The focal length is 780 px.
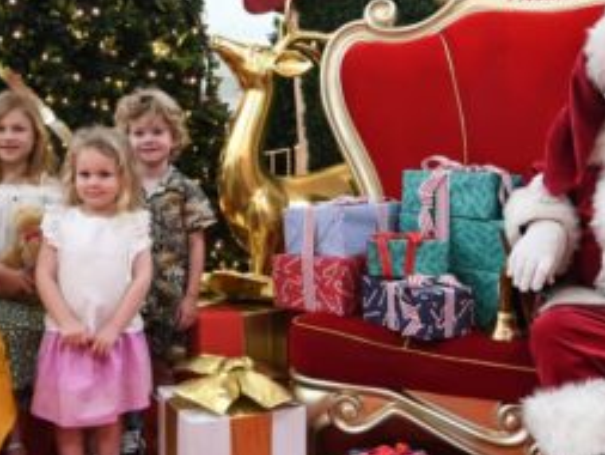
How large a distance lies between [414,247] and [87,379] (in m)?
1.06

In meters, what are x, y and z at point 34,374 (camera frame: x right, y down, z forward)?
(-0.91, 0.50, 2.59)

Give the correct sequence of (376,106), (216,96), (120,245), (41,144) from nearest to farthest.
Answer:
(120,245), (41,144), (376,106), (216,96)

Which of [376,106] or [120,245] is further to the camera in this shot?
[376,106]

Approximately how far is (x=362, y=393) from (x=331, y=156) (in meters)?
2.65

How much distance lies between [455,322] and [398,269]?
0.28m

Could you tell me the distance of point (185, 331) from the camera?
2.91 meters

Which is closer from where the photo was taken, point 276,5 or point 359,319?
point 359,319

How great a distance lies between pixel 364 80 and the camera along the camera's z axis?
3365mm

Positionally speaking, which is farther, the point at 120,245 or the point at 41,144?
the point at 41,144

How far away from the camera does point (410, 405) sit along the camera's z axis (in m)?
2.24

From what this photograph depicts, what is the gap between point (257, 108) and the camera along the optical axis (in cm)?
331

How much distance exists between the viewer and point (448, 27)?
3.29 m

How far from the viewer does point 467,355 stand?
2.16 m

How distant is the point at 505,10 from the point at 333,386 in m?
1.77

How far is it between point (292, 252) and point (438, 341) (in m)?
0.68

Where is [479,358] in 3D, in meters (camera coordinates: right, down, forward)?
(0.48, 0.36, 2.14)

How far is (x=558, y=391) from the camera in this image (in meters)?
1.91

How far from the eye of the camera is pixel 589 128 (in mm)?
2263

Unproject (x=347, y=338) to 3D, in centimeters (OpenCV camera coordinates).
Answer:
(13, 33, 231)

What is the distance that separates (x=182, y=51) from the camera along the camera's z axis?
381 centimetres

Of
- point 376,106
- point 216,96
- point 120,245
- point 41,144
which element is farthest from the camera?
point 216,96

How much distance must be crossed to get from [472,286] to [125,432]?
1296 mm
